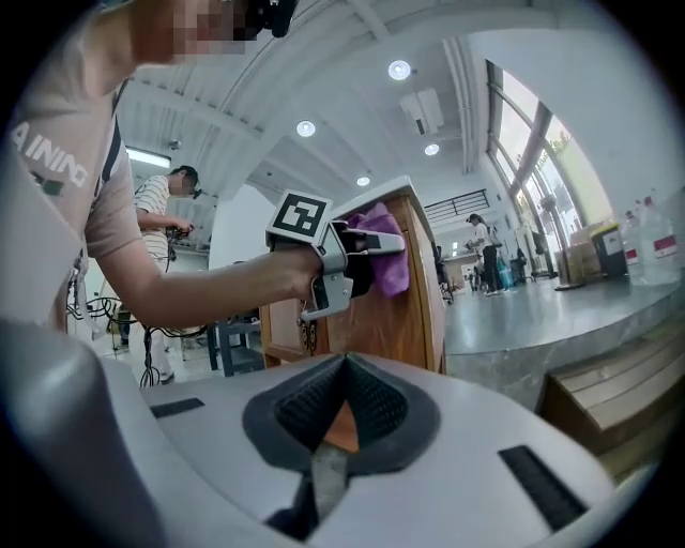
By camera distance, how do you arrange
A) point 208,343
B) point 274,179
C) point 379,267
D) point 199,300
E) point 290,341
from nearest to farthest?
point 199,300 < point 379,267 < point 290,341 < point 208,343 < point 274,179

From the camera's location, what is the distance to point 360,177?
659.7cm

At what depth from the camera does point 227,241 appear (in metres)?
2.567

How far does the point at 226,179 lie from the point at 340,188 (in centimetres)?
574.6

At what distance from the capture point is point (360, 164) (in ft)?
19.407

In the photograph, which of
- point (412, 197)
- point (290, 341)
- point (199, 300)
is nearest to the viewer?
point (199, 300)

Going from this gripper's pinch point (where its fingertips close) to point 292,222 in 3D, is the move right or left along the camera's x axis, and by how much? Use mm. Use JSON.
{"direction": "left", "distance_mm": 58}

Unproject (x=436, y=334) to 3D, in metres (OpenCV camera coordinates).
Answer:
(0.157, 0.116, 0.261)

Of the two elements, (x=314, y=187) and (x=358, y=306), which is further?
(x=314, y=187)

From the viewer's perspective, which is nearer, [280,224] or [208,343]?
[280,224]

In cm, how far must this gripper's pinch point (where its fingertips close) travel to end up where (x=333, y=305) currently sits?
9.0

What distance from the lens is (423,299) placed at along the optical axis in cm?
24.8

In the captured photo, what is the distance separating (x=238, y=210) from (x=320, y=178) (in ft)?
14.629

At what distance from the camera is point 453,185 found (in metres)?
5.038

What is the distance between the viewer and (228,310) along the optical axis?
174mm

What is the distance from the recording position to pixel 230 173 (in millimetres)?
2126

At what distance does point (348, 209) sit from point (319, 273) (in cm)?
19.4

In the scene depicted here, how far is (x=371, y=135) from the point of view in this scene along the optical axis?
180.85 inches

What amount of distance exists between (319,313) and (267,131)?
8.272 ft

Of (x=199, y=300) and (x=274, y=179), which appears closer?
(x=199, y=300)

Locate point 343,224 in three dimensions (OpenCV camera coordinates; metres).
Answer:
(-0.008, -0.059, 0.203)

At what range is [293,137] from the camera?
4399 mm

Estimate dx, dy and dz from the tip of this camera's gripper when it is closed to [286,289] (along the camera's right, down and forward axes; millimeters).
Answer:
(-71, -29, 85)

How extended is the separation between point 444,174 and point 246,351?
295.79 inches

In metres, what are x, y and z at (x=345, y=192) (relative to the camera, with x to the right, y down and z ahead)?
(-0.197, -3.863, 7.505)

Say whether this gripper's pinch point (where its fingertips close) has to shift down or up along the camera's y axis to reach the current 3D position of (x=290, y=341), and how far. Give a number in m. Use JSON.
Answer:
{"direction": "down", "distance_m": 0.159}

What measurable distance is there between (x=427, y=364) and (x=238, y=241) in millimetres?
3999
